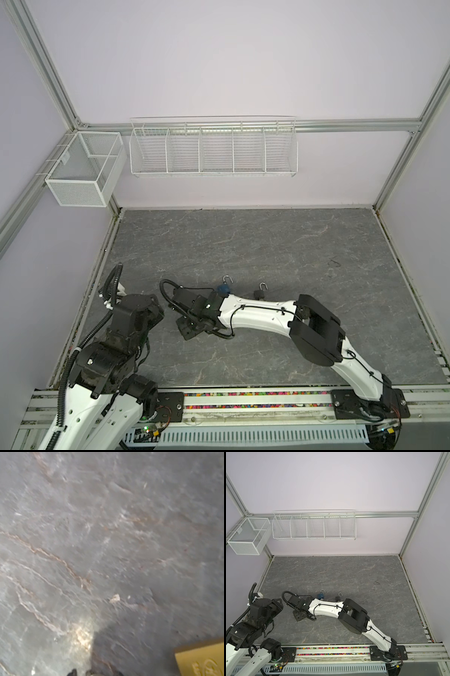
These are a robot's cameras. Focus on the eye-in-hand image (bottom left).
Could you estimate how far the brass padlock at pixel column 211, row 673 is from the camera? Roughly 9.3 cm from the viewpoint.
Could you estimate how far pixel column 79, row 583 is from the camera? Roughly 11.1 cm from the viewpoint.
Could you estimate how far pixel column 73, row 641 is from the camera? Roughly 11.3 cm from the viewpoint.
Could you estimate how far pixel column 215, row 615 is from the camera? Roughly 10.2 cm from the viewpoint.
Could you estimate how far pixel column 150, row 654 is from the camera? Roughly 10.7 cm from the viewpoint.
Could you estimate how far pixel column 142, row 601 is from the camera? Roughly 10.7 cm from the viewpoint.
